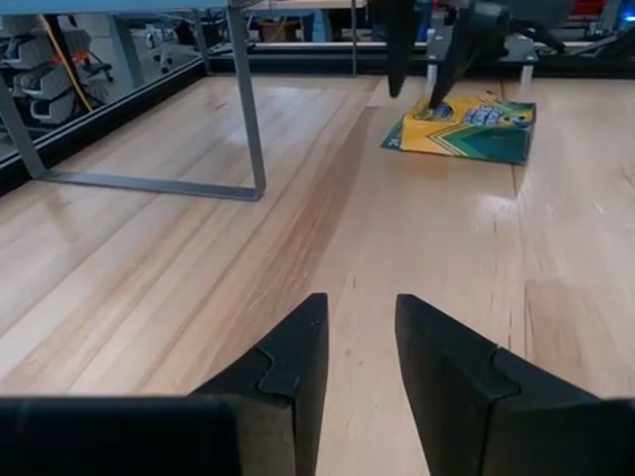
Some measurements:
- The gripper should point straight at the yellow-and-green crayon box at (478, 127). How far must it move in each in-plane direction, in millimetres? Use signs: + is right and down.
= (+109, -25)
- How far is it, along the gripper's heading, from the fingertips to the yellow-and-green crayon box at (478, 127), in millimetres?
= 249
